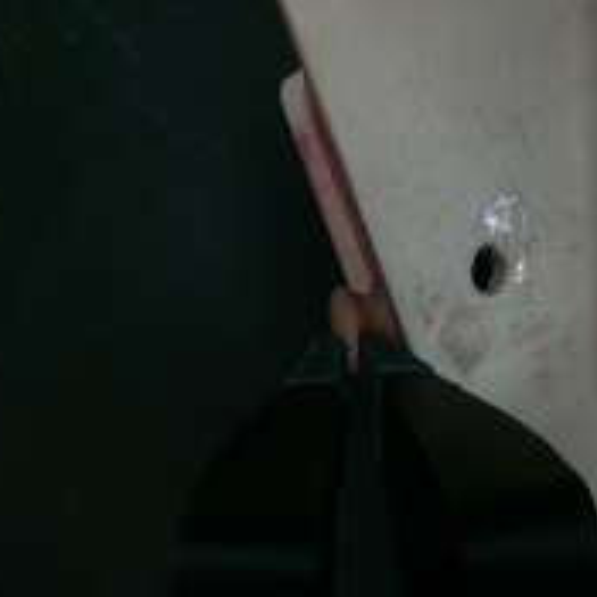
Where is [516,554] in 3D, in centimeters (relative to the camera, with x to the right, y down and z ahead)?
(2.9, 2.5, 6.9)

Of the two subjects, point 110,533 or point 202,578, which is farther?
point 110,533

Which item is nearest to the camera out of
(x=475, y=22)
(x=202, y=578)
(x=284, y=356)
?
(x=202, y=578)

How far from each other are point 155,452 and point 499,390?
0.162 m

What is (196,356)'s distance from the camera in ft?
0.774

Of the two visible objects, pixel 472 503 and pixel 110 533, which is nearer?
pixel 472 503

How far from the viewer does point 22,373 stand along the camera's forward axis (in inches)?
9.31

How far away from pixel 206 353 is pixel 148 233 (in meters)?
0.046

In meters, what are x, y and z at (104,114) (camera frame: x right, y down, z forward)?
(-0.083, -0.059, 0.234)

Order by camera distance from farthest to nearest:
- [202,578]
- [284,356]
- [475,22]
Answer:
[284,356]
[475,22]
[202,578]

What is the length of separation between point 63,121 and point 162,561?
0.149 m

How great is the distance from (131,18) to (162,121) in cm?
3.5

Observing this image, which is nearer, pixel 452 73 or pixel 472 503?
pixel 472 503

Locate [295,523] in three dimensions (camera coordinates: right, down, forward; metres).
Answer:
(0.000, 0.023, 0.073)

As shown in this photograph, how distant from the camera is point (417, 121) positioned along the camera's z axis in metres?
0.120

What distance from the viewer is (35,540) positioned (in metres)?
0.238

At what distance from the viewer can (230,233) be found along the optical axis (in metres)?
0.234

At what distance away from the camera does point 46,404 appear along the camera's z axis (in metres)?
0.237

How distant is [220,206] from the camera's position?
0.234 m

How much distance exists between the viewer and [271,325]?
0.235 metres

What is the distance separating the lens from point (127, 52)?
0.233 metres

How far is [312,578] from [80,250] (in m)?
0.195

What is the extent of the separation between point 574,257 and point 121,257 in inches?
7.14
